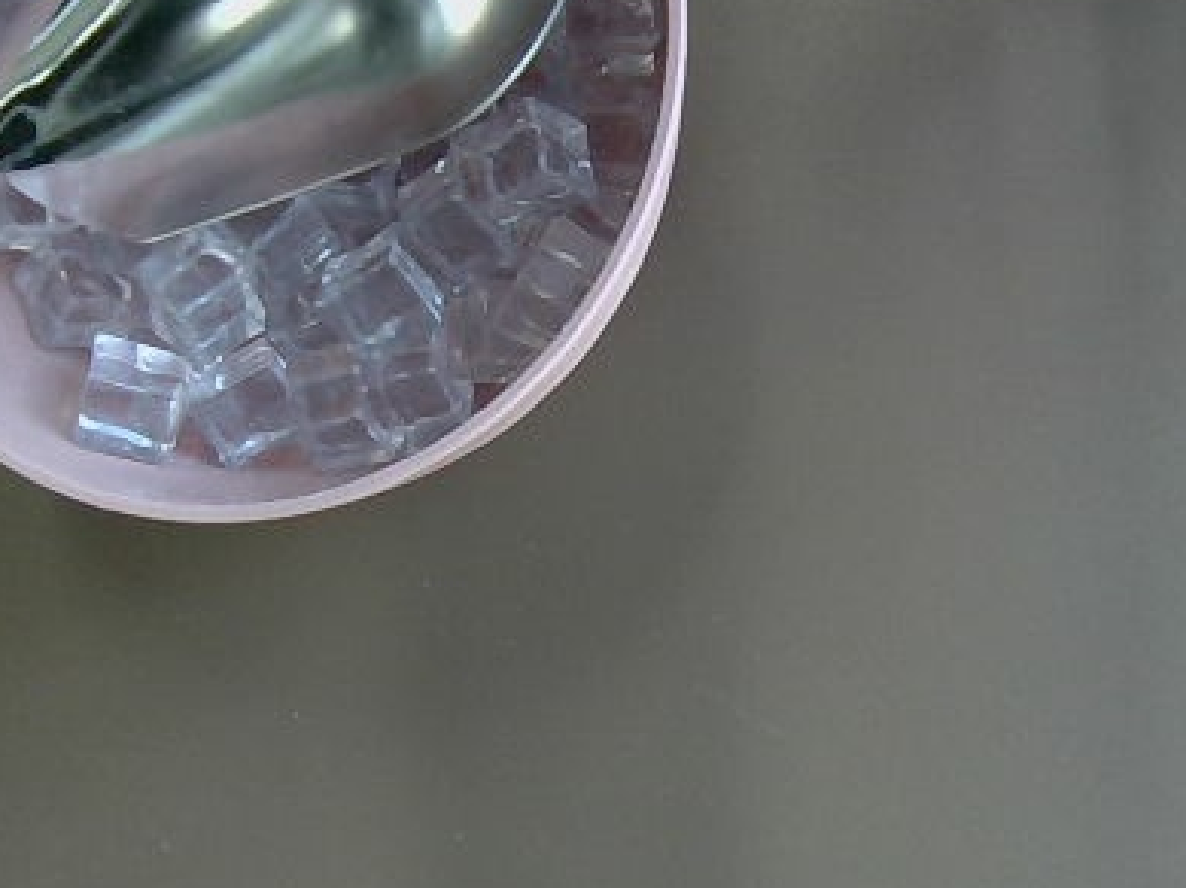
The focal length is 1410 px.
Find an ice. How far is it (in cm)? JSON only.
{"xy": [126, 418], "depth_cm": 33.4}
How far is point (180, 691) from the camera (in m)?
0.40
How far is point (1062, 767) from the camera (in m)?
0.36
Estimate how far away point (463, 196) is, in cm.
32.3
